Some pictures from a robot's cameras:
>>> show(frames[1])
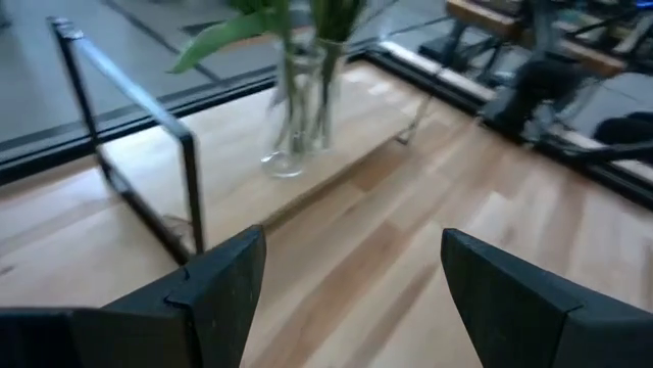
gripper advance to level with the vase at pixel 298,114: 26.6 cm
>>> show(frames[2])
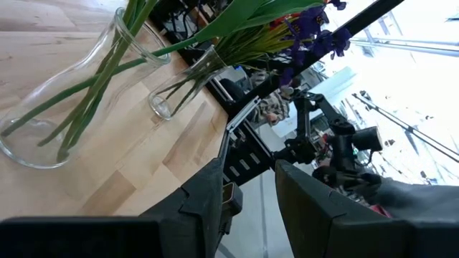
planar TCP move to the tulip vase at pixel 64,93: 13.2 cm to the left / 2.4 cm up
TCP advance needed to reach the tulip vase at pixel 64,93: 7.0 cm
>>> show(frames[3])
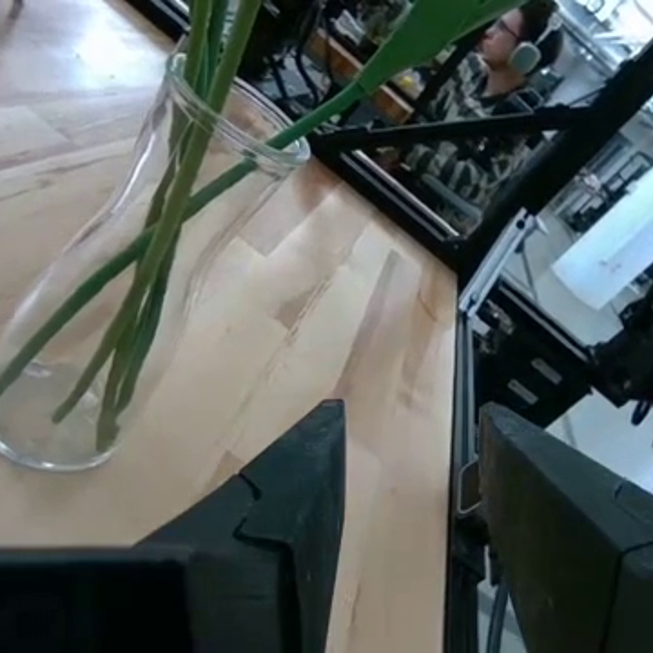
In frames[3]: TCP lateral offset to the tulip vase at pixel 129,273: 8.4 cm to the left
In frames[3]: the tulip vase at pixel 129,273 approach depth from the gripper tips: 8.0 cm
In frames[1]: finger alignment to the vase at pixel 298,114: 4.4 cm to the left / 0.7 cm up
